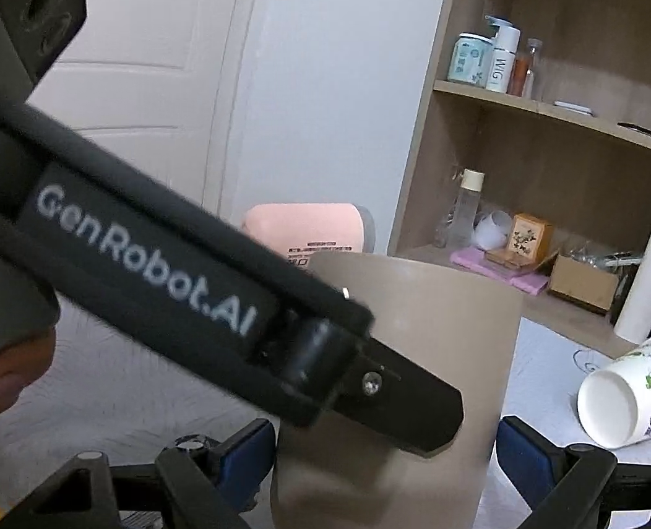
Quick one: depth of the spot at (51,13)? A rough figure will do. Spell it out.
Eleven centimetres.
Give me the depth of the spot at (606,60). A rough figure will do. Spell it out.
Seventy-three centimetres.
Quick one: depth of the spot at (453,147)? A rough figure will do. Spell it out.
Eighty-two centimetres.
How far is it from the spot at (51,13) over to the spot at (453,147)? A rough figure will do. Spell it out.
Seventy-nine centimetres.
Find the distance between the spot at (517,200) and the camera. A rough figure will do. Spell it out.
Ninety centimetres.
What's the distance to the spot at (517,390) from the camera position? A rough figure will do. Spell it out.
Twenty-eight centimetres.
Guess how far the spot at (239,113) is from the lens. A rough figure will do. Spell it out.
One hundred forty-seven centimetres.
